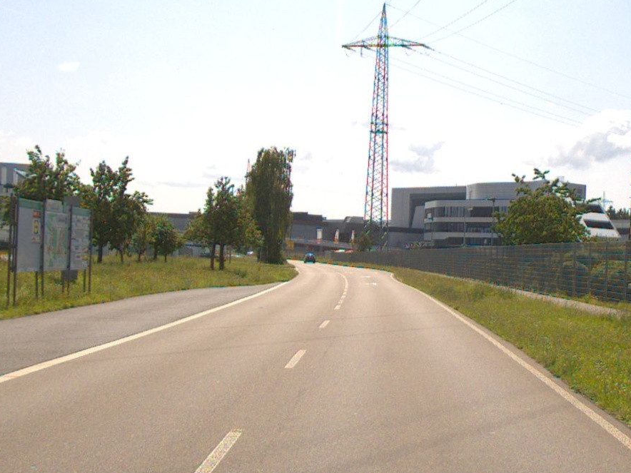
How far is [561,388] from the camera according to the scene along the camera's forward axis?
44.2 ft

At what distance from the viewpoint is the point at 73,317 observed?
27592 mm

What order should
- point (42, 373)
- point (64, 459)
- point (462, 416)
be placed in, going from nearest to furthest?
1. point (64, 459)
2. point (462, 416)
3. point (42, 373)

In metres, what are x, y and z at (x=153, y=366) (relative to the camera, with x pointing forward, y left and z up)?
(15.77, 2.17, -1.67)

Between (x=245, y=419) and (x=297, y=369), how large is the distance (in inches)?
189

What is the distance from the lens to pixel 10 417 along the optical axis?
10.9 m

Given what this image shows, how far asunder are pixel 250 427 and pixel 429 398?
284cm

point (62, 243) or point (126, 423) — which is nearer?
point (126, 423)

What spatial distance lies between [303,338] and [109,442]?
1195cm

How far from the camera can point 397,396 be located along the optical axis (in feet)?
41.2

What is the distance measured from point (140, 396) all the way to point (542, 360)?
279 inches

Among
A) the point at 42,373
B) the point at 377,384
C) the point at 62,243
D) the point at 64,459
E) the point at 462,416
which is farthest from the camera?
the point at 62,243

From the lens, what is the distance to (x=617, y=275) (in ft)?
122

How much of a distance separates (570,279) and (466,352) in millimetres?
26925

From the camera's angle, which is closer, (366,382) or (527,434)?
(527,434)

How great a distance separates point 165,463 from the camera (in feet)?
28.0

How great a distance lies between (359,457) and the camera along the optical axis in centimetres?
871

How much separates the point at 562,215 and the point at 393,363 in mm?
46066

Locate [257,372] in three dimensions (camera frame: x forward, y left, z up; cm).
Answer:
(1507, 75, -169)

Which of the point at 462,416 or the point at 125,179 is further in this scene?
the point at 125,179

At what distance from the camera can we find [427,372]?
1534cm

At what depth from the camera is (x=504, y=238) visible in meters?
66.2

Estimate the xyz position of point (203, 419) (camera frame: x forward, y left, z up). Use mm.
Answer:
(10811, 1038, -1624)
